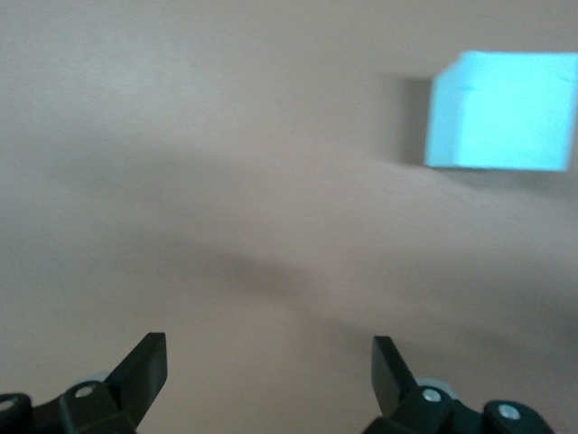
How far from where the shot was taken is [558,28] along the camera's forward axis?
23.7 centimetres

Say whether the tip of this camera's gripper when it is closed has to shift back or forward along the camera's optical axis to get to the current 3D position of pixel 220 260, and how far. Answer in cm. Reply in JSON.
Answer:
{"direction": "forward", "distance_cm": 11.4}

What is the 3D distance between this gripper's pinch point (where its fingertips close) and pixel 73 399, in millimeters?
84

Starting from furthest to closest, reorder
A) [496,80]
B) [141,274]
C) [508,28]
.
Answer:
[141,274] → [508,28] → [496,80]

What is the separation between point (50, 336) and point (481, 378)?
36.0 centimetres

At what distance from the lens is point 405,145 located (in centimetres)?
25.5

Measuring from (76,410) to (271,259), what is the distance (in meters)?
0.186

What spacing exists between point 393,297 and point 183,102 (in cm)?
21.9

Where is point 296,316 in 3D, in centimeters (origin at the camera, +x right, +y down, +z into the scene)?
(0.4, 7.6, 27.9)

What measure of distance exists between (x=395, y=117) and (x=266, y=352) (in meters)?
0.208

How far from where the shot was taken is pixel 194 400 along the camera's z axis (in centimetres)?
29.6

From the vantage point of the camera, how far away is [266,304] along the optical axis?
0.917 feet

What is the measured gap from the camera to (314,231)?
26.9cm

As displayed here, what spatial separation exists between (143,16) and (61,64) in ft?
0.246

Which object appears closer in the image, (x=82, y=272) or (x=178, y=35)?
(x=178, y=35)

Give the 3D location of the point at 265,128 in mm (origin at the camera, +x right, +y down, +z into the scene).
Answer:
(-20, -69, 262)

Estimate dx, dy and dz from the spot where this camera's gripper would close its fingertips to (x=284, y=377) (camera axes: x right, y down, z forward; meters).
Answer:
(0.004, 0.066, 0.122)

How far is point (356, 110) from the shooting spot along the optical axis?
0.836 feet

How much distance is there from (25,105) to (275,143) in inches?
7.96

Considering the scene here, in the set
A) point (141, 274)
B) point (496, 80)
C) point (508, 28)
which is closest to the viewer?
point (496, 80)

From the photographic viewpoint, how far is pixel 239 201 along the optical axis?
27.1cm

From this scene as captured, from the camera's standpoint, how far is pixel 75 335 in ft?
0.977

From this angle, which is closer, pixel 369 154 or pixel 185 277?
pixel 369 154

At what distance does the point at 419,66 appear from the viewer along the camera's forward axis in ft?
0.811

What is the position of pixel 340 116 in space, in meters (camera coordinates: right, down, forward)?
(0.036, -0.077, 0.256)

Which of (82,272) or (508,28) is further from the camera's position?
(82,272)

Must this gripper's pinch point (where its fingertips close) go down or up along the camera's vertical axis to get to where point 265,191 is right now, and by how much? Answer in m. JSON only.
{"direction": "up", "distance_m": 0.085}
